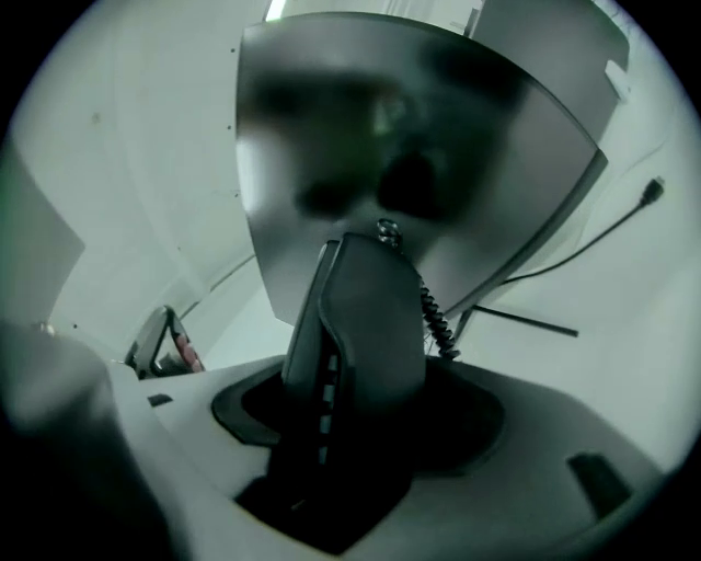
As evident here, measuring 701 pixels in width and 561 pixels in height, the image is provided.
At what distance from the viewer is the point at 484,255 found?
14.9cm

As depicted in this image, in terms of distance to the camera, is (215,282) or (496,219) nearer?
(496,219)

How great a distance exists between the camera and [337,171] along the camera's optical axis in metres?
0.147

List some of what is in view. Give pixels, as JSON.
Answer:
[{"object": "telephone handset", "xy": [360, 319]}]

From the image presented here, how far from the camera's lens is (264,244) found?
10.38 inches

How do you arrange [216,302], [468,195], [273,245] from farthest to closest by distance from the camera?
1. [216,302]
2. [273,245]
3. [468,195]

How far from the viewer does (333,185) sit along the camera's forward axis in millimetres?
159

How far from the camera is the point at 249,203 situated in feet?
0.692

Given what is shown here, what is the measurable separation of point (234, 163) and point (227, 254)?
63.82 inches

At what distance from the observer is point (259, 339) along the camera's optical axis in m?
2.166

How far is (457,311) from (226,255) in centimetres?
354.3

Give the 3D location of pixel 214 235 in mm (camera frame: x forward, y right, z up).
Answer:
(2218, -2274, 699)

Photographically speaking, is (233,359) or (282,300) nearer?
(282,300)

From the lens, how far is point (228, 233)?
2.509 metres

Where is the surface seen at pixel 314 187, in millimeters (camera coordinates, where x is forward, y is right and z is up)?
(167, -41, 99)

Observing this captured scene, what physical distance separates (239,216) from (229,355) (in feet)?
7.688

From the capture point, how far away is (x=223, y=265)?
2.696 m

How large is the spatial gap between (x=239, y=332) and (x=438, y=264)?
2.802 metres
